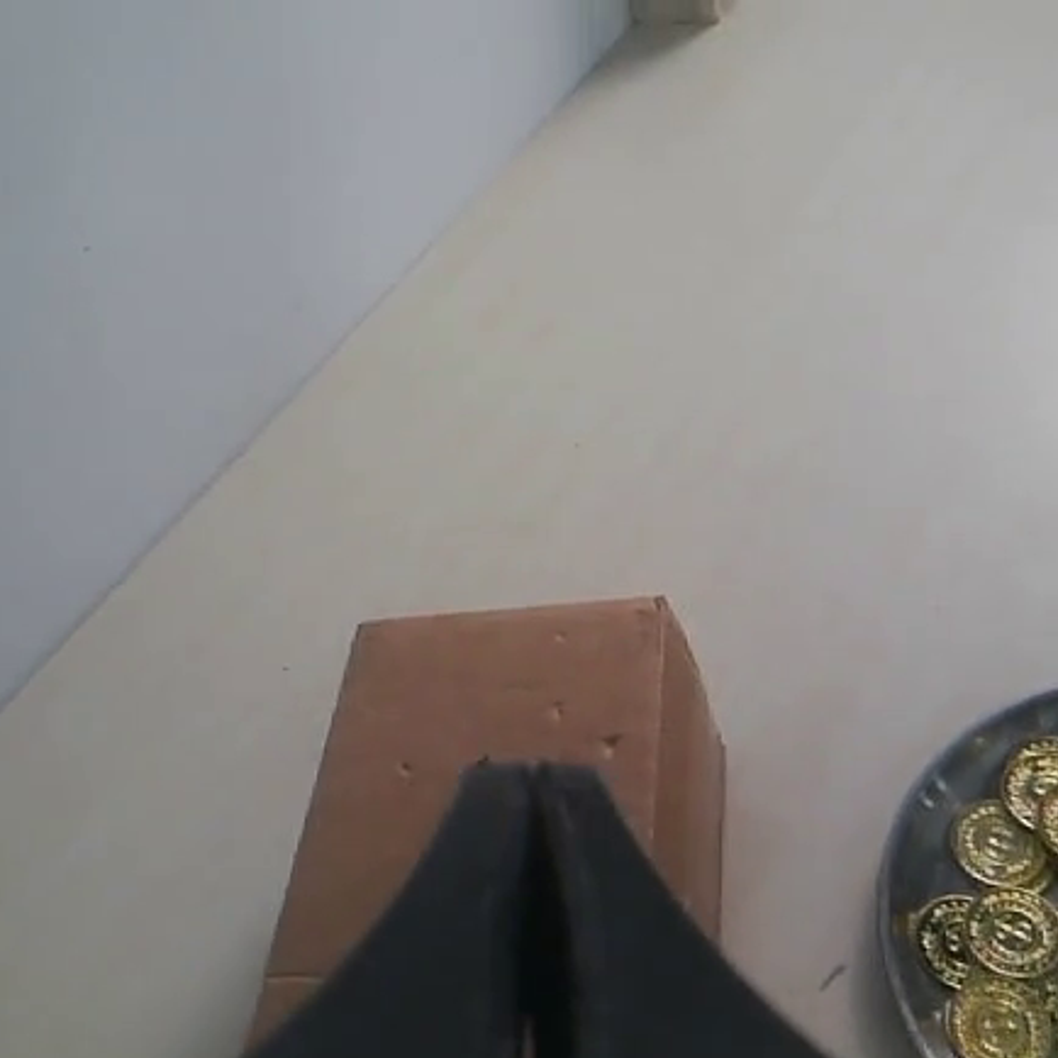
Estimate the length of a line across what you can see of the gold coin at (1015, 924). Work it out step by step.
Real span ~ 3.0 cm
Edges: (1015, 891), (1015, 976)
Span in the image = 976 - 891 = 85 px
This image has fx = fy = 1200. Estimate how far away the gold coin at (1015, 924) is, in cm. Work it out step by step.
Distance = focal length * real span / span in the image = 1200 * 3.0 / 85 = 42.4 cm
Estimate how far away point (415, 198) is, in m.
0.843
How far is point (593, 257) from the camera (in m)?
0.792
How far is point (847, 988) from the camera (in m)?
0.445
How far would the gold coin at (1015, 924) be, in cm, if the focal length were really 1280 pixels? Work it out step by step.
Distance = focal length * real span / span in the image = 1280 * 3.0 / 85 = 45.2 cm
